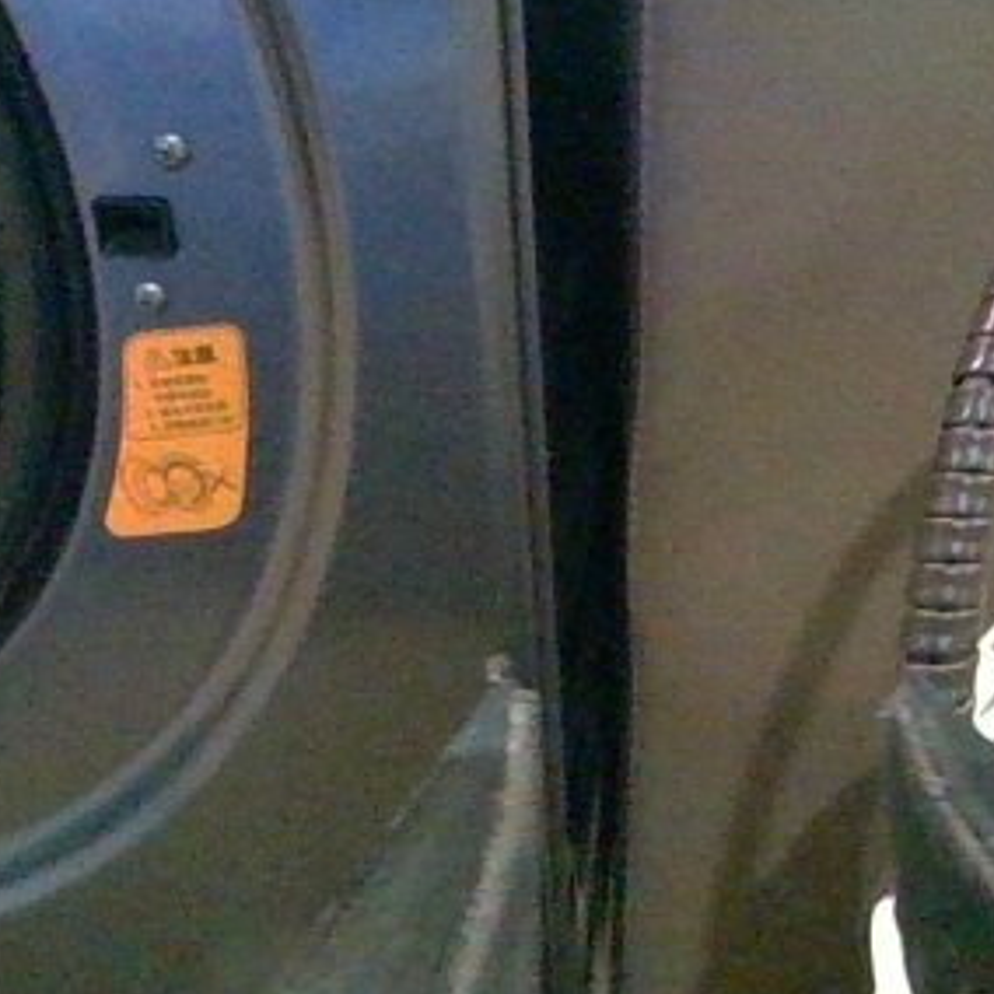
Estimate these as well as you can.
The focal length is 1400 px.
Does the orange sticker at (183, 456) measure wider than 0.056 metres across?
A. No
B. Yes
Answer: A
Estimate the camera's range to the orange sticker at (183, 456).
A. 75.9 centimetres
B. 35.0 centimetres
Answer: B
